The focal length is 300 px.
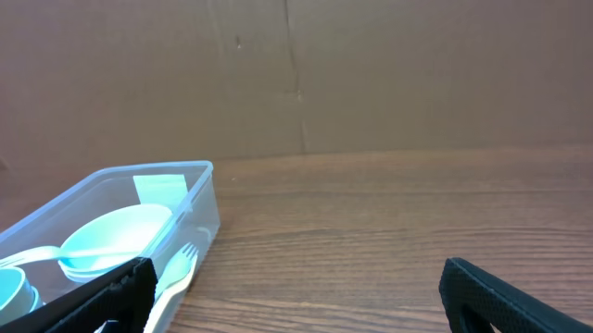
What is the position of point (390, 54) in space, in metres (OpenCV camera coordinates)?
(0.172, -0.198, 0.533)

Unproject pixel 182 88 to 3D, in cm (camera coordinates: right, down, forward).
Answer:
(-23.1, -15.9, 61.9)

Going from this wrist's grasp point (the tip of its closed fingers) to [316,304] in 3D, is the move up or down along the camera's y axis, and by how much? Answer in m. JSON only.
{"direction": "down", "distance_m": 0.107}

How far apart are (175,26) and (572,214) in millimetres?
686

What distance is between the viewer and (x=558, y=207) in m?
0.390

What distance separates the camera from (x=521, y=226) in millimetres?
367

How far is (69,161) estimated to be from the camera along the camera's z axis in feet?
2.465

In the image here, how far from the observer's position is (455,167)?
0.518 m

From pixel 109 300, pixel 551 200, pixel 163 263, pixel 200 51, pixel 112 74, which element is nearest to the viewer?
pixel 109 300

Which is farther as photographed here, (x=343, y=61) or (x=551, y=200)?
(x=343, y=61)

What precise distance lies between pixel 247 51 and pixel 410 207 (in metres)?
0.399

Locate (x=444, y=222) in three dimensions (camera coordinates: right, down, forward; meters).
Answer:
(0.198, 0.075, 0.393)

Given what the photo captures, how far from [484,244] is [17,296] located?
0.443 m

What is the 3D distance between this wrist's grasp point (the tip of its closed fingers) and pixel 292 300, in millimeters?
243

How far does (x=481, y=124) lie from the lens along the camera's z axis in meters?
0.565

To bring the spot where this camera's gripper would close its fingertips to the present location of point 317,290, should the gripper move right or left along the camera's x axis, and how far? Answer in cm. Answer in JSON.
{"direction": "right", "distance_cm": 2.5}

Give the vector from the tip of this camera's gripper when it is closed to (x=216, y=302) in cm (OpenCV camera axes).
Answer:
(-8.4, 11.3, 22.9)

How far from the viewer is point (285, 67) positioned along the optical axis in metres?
0.570

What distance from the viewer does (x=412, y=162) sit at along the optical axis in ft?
1.821

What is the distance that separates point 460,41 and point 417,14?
0.087 metres

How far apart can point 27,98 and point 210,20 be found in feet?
1.619

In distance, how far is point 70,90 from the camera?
659mm

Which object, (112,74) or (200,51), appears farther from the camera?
(112,74)

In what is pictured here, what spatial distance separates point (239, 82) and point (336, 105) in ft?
0.649

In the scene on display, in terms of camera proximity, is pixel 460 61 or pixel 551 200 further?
pixel 460 61

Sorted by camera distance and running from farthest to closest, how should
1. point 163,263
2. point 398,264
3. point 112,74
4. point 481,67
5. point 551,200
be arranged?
1. point 112,74
2. point 481,67
3. point 551,200
4. point 398,264
5. point 163,263

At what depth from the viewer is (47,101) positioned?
680 millimetres
